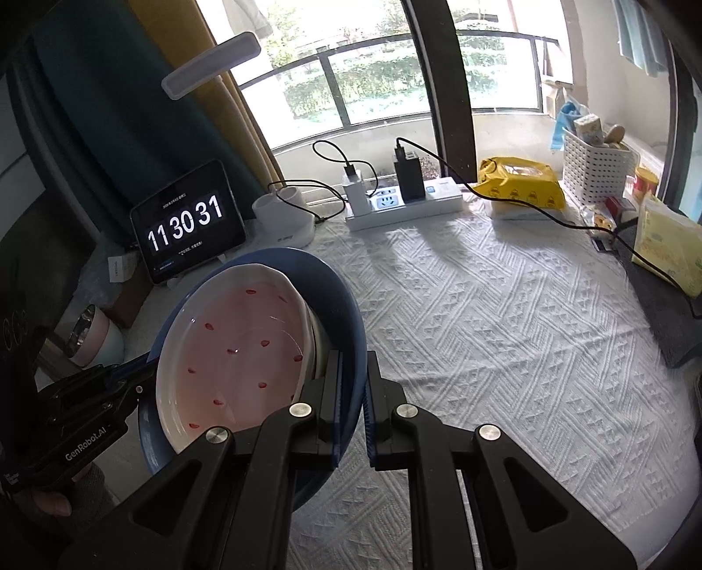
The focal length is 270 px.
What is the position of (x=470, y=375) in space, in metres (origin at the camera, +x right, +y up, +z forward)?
(0.112, -0.081, 0.217)

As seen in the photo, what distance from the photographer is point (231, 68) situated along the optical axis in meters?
0.251

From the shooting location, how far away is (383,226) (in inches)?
15.93

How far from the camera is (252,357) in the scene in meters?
0.176

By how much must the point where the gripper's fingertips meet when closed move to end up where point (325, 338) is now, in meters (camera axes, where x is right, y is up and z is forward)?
(-0.012, 0.011, 0.002)

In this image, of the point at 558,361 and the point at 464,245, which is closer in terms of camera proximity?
the point at 558,361

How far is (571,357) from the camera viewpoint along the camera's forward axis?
0.608 ft

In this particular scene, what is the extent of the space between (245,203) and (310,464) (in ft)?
1.637

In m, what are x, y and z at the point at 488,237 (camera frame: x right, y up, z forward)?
(0.190, 0.067, 0.325)

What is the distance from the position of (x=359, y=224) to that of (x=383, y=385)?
1.125ft

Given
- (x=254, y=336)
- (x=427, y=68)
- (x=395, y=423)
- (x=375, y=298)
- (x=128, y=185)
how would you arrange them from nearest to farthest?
(x=395, y=423), (x=254, y=336), (x=375, y=298), (x=427, y=68), (x=128, y=185)

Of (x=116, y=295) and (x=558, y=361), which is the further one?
(x=116, y=295)

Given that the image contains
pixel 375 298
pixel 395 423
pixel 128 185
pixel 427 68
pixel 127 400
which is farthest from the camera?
pixel 128 185

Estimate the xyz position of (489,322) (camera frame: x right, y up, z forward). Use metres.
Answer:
(0.144, -0.037, 0.246)

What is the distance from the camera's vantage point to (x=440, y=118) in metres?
0.421

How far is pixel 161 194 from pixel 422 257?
0.500 meters

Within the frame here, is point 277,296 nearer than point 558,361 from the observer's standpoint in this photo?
Yes

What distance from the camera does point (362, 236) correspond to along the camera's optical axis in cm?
39.8

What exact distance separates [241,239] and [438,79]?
0.468 metres

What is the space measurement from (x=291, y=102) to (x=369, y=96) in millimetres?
549

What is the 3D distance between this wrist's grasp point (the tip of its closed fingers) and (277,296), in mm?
59

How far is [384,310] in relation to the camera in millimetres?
300

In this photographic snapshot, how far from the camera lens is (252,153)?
0.416m

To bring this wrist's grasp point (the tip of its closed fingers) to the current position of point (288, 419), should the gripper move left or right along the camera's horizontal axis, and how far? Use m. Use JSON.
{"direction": "left", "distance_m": 0.019}

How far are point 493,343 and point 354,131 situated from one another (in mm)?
1815

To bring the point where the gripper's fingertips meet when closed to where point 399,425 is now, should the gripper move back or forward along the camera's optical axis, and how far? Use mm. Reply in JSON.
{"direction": "back", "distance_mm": 55}

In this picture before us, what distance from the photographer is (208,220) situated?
0.448 metres
